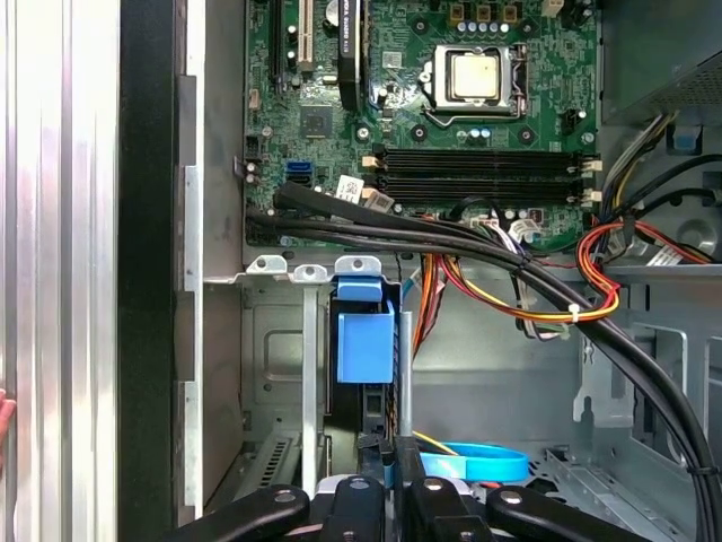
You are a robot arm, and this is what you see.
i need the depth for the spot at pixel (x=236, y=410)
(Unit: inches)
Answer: About 11.7 in.
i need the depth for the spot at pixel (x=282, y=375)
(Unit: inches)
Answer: About 12.6 in.
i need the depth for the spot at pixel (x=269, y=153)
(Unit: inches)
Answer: About 12.1 in.
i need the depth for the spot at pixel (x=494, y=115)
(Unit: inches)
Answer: About 12.2 in.
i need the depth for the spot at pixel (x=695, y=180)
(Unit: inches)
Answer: About 12.6 in.
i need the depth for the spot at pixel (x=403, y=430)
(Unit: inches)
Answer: About 7.0 in.
